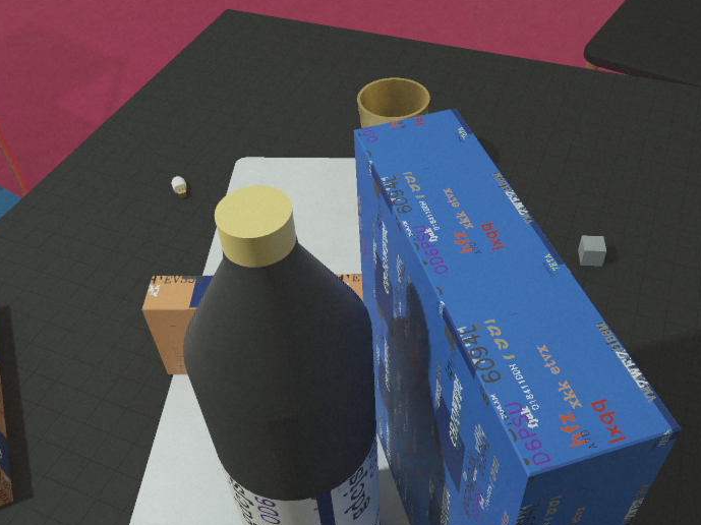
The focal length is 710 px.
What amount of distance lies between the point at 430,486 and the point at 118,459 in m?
0.27

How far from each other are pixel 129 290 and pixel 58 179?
8.09 inches

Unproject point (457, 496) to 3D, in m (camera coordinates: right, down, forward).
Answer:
(0.051, 0.111, 0.341)

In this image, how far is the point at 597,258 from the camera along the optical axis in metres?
0.66

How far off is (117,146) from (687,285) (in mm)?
625

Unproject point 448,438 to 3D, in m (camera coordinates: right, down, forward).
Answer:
(0.045, 0.081, 0.331)

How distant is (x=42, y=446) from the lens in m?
0.56

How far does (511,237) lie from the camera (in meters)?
0.31

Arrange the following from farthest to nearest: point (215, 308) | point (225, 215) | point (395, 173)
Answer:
point (395, 173)
point (215, 308)
point (225, 215)

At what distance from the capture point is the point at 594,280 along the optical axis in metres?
0.65

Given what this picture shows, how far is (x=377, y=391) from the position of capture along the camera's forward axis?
50.0 cm

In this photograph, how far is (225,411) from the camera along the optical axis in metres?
0.31

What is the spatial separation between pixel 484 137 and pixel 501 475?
0.59 metres

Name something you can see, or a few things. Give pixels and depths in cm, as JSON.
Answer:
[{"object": "cube", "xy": [592, 250], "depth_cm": 65.2}, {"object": "box", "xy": [492, 359], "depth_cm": 26.7}, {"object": "bottle", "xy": [287, 386], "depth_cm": 29.7}]

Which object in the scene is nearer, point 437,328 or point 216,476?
point 437,328

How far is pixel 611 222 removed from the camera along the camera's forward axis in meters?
0.70

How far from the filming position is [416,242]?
0.31 m
